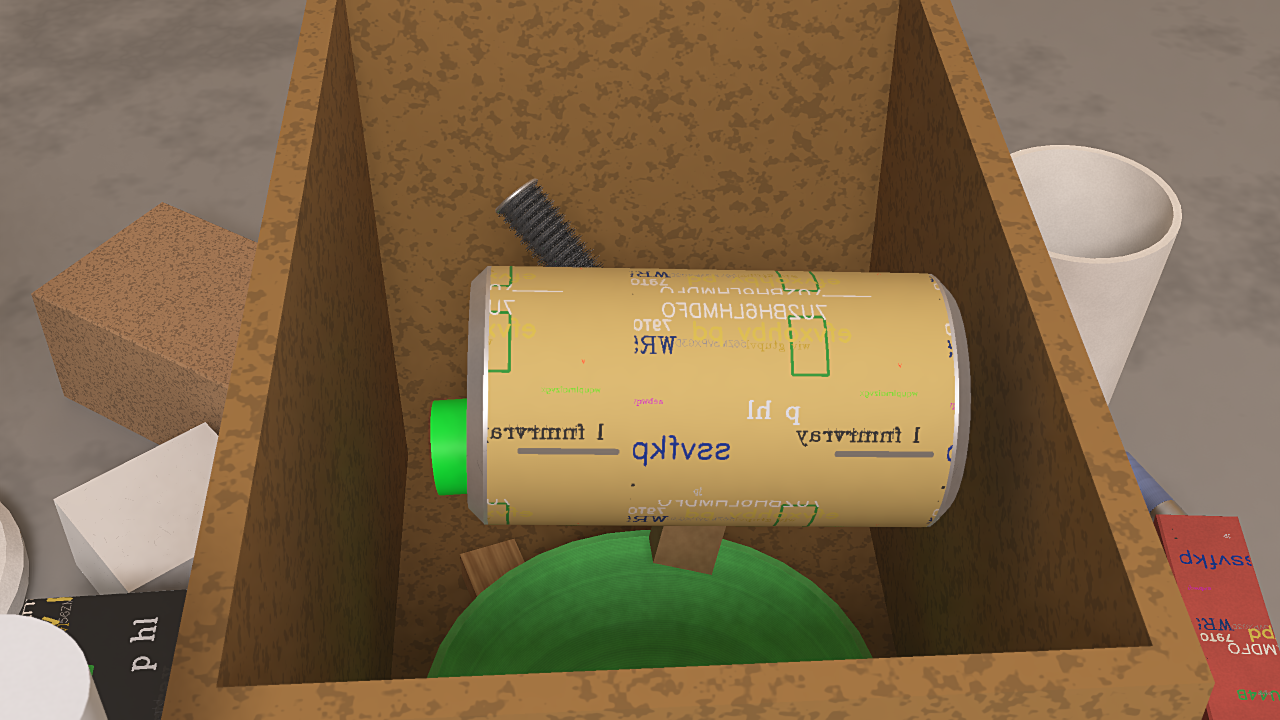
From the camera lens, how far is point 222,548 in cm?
33.9

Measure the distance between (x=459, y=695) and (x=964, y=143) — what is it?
0.230 meters

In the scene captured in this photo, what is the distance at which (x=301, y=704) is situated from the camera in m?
0.310

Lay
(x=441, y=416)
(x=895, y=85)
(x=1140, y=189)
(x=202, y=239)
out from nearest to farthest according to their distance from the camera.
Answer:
1. (x=441, y=416)
2. (x=895, y=85)
3. (x=1140, y=189)
4. (x=202, y=239)

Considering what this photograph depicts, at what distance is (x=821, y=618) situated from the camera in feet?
1.827

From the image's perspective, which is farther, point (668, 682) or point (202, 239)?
point (202, 239)

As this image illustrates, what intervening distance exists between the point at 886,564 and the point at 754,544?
0.054 meters

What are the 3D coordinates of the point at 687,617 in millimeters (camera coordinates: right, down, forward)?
(17, 92, 582)

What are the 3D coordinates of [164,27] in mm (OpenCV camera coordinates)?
(-270, -189, 929)

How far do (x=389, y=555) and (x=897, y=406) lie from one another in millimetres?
258

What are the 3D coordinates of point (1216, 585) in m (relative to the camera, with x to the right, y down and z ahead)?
(0.187, 0.073, 0.532)

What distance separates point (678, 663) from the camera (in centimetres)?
57.9

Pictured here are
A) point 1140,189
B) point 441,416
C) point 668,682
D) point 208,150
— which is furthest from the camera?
point 208,150

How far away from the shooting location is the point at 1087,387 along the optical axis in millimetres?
375

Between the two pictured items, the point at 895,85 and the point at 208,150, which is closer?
the point at 895,85

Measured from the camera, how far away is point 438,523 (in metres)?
0.639

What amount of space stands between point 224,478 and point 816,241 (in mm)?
303

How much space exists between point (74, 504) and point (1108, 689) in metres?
0.415

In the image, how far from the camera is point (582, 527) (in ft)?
2.089

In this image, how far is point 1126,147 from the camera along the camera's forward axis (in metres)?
0.835

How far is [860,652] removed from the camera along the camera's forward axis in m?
0.540

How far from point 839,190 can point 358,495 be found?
0.672 ft
